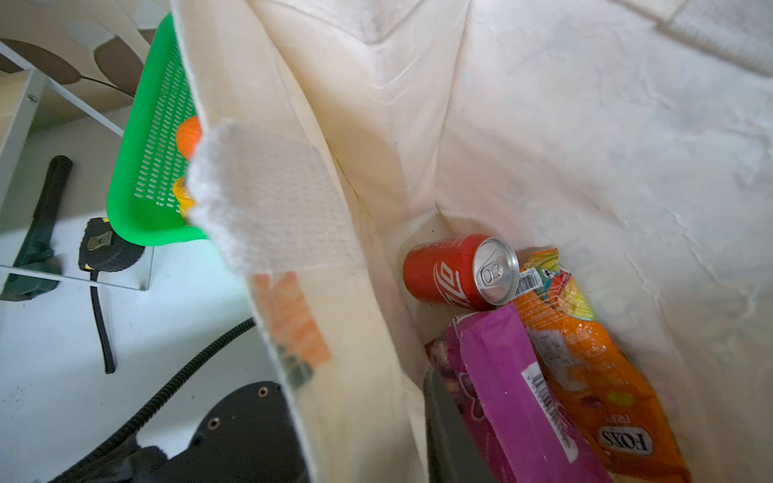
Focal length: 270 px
If a portrait-mode effect kept the foreground crisp and blurred the background, which of the magenta packet at 546,450 or the orange at 189,131 would end up blurrier?
The orange.
If the two objects were actually the same size, which would look bigger in the image, the orange at 189,131 or the magenta packet at 546,450?
The magenta packet.
To list the orange at 189,131 ahead of the magenta packet at 546,450 when naming things across the image from one edge to the other, which edge, right or left, do you begin at?
Left.
To tow the orange at 189,131 further from the centre of the photo, which side of it should the rope be tied to, right or left?
Left.
If this picture were projected onto a translucent screen, which side would the magenta packet at 546,450 be on for someone watching from behind it: left or right?
Left.
